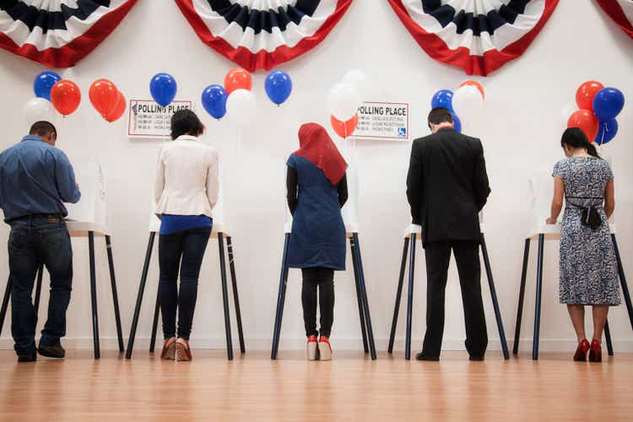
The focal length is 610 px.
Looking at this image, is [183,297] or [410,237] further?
[410,237]

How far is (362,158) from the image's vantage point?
4383 millimetres

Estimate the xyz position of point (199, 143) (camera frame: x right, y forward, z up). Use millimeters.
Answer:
(-614, 3225, 353)

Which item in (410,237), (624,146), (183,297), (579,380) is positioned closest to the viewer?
(579,380)

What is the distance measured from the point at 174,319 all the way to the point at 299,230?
79cm

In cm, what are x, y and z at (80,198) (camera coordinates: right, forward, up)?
(-141, 366, 7)

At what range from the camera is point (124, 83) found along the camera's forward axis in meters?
4.39

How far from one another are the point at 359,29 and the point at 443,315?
233 centimetres

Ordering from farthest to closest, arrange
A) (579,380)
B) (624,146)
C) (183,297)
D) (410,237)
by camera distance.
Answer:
1. (624,146)
2. (410,237)
3. (183,297)
4. (579,380)

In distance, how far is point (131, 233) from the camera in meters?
4.27

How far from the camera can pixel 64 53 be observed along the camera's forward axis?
4.30 m

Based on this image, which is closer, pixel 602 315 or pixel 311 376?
pixel 311 376

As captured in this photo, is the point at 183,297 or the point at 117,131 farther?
the point at 117,131

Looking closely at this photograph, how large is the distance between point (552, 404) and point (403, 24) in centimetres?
353

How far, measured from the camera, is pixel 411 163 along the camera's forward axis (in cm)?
325

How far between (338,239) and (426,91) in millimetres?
1714

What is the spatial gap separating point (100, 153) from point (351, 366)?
258 cm

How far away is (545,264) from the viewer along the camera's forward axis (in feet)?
14.3

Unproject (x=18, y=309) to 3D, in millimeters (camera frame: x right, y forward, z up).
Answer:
(-1505, 3104, -497)

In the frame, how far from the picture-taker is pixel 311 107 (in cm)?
442

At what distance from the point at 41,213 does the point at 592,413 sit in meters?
2.74

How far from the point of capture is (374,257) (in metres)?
4.30

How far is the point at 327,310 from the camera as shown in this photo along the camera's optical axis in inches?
125
